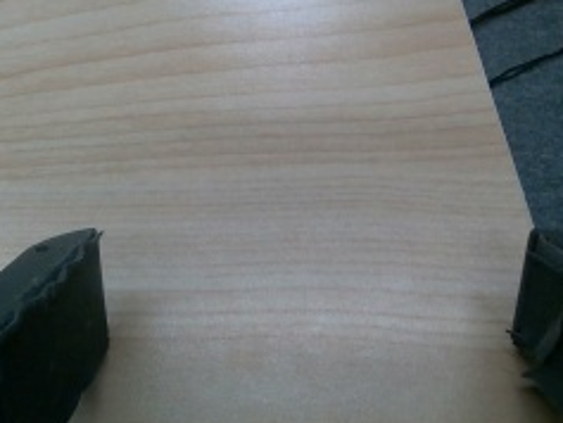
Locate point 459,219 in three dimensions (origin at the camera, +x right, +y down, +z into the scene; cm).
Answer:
(4.0, 0.2, 11.7)

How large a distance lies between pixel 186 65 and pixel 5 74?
0.157ft

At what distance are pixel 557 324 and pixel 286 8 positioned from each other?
112 millimetres

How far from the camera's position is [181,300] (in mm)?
105

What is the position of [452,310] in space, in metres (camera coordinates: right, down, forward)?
(0.035, 0.020, 0.106)

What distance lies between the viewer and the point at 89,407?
9.5 centimetres

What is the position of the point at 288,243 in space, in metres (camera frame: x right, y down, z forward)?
(0.001, 0.007, 0.112)

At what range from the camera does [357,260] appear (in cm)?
11.1

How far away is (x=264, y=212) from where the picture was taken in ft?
0.381

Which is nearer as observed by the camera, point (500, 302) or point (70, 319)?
point (70, 319)

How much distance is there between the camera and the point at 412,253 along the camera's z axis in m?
0.112

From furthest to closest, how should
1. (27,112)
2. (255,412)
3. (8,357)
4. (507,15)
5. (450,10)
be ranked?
1. (507,15)
2. (450,10)
3. (27,112)
4. (255,412)
5. (8,357)

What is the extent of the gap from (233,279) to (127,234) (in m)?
0.026

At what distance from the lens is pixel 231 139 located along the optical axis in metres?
0.126

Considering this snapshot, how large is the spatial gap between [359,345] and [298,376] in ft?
0.045

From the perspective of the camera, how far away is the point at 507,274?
11.0cm

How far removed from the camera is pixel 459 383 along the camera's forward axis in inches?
3.88

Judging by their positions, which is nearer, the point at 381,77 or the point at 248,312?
the point at 248,312

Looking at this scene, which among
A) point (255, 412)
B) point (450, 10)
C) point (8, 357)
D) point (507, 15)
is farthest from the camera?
point (507, 15)

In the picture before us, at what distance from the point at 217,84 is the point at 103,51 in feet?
0.112

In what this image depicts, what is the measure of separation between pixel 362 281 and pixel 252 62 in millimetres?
67

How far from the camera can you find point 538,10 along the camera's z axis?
1.059 metres

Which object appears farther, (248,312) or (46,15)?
(46,15)
